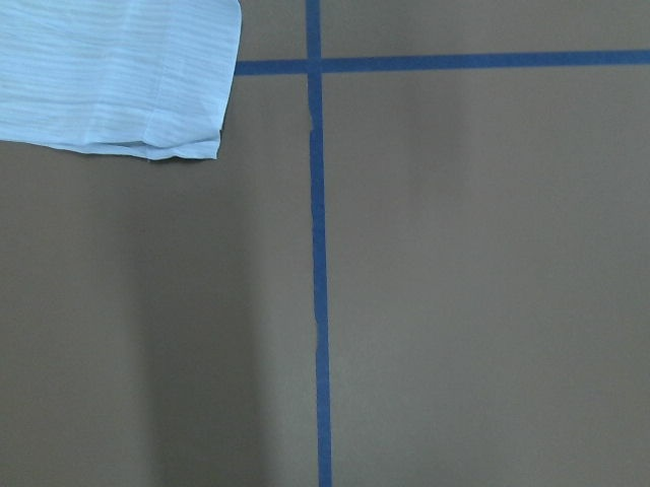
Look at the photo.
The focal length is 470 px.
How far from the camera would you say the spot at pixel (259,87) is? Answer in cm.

33.3

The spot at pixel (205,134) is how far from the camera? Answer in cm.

33.0

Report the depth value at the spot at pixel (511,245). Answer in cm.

34.1

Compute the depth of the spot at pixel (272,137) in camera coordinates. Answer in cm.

33.5

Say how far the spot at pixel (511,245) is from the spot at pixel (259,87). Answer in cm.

21.3

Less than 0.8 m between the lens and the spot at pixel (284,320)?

yep

